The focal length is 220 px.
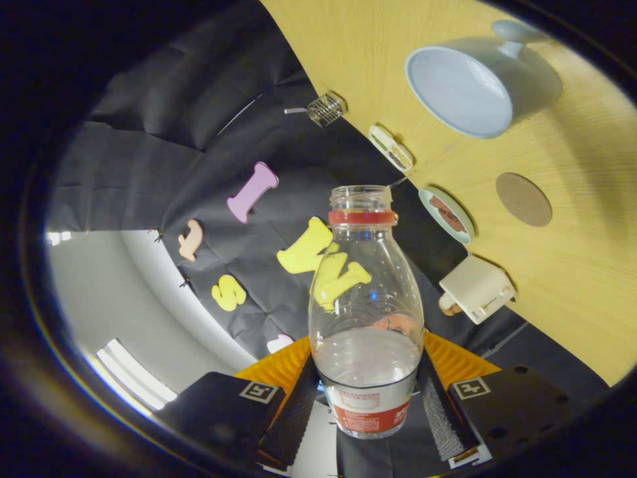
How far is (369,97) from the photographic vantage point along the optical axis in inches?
15.22

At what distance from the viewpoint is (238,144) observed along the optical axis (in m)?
0.88

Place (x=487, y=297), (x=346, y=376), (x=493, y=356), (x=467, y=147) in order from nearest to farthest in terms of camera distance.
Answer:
(x=346, y=376) < (x=467, y=147) < (x=487, y=297) < (x=493, y=356)

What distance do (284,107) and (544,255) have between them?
1.04 m

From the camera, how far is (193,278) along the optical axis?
119.4cm

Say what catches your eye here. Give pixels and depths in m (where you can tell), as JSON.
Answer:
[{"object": "wooden table", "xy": [597, 219]}, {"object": "little oval holder", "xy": [391, 147], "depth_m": 0.493}, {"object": "wire basket", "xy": [326, 109]}, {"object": "cream box", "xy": [478, 287], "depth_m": 0.427}, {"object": "small dish", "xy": [446, 214]}, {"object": "clear bottle", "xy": [365, 312]}]

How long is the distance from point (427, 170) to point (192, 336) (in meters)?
2.11

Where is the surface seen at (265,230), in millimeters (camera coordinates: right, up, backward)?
(-234, 42, -926)

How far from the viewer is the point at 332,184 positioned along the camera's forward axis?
30.58 inches

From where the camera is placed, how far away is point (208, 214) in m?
1.02

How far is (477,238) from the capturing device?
501 millimetres

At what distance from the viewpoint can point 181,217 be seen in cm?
110.7

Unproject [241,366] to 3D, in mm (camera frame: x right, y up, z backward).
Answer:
(-670, -1098, -1333)

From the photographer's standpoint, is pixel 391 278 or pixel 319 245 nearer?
pixel 391 278

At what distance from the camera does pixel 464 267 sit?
55.0 cm

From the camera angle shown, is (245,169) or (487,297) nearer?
(487,297)

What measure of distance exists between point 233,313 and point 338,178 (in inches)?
39.23

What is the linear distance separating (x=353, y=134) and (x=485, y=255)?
26.05 inches
